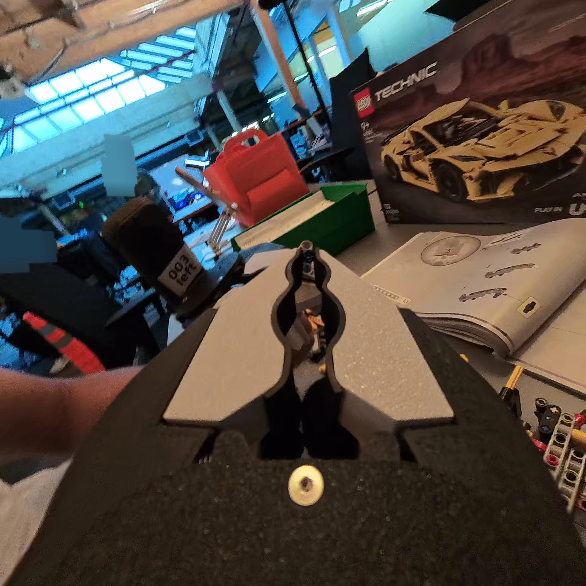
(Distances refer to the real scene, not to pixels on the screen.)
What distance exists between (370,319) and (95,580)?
75 mm

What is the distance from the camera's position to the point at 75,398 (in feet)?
1.223

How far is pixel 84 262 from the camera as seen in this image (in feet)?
10.899

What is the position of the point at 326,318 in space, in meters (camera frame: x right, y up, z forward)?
(0.013, -0.009, 0.108)

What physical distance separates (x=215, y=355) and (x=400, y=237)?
1.750 feet

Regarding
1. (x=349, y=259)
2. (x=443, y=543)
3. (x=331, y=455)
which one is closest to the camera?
(x=443, y=543)

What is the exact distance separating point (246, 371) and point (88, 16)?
5658 millimetres

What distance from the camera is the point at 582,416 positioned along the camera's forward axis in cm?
18.4

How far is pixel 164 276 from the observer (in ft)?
0.829

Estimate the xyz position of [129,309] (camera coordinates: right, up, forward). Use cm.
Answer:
(-49.8, -4.8, 94.3)

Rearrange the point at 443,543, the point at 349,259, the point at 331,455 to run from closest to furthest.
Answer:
1. the point at 443,543
2. the point at 331,455
3. the point at 349,259

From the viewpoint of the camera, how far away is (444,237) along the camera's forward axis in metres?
0.470

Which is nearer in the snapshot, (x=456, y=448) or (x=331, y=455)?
(x=456, y=448)

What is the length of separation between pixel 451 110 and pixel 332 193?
35.2 cm

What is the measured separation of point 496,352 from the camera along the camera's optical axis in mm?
258

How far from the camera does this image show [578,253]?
0.271m

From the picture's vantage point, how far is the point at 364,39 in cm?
458.7

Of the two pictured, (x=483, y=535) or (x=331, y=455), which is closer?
(x=483, y=535)

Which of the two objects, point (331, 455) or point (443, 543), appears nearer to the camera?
point (443, 543)

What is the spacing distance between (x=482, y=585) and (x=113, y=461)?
0.064 metres

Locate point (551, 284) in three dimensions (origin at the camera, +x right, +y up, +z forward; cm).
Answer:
(24.4, 0.8, 26.0)

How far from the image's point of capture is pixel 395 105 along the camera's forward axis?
0.459 metres

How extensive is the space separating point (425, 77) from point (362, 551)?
529mm
